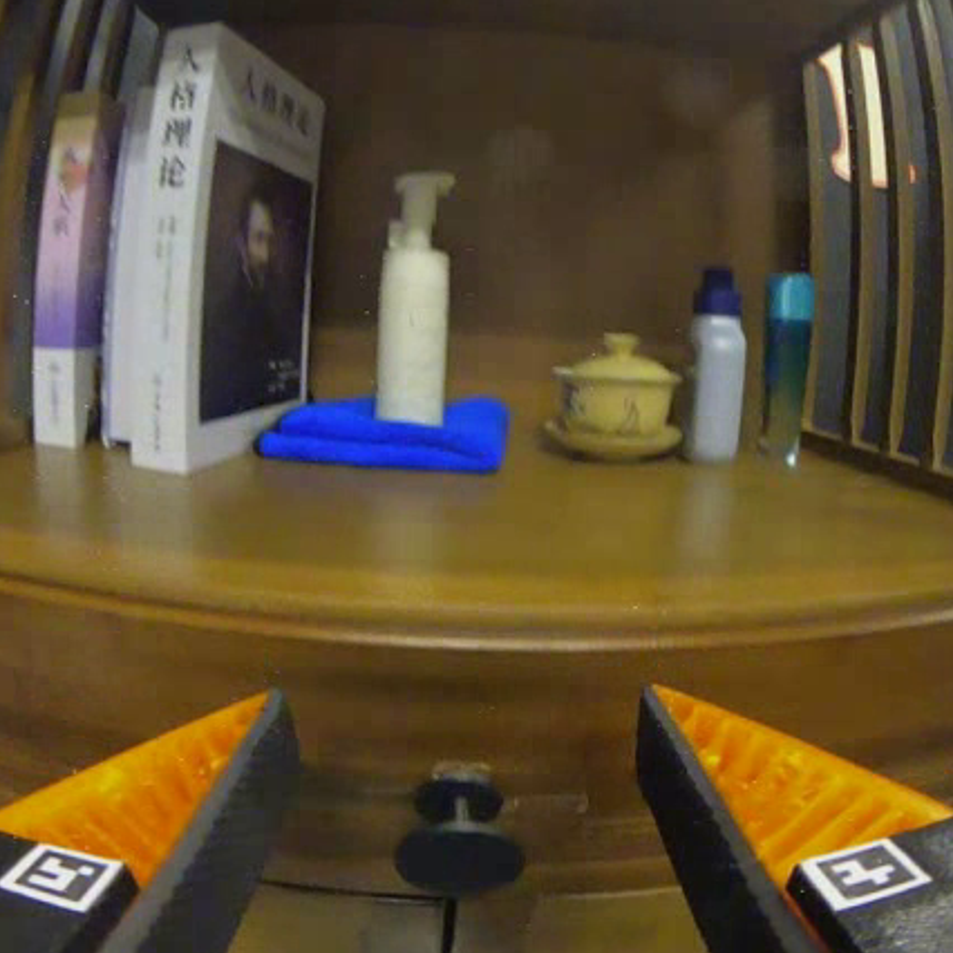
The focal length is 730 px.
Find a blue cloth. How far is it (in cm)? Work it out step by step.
Pixel: (327, 432)
Opposite edges: (265, 432), (506, 436)
Span in the image = √((506 − 265)² + (436 − 432)²) = 241 px
Physical span ≈ 13.8 cm
Distance = focal length × physical span / span in the image = 730 × 13.8 / 241 = 41.8 cm
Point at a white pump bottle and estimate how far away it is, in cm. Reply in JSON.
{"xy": [417, 269], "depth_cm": 43.9}
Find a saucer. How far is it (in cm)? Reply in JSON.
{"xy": [616, 448], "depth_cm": 42.9}
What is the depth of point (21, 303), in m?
0.366
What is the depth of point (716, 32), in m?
0.475
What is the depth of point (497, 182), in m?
0.538
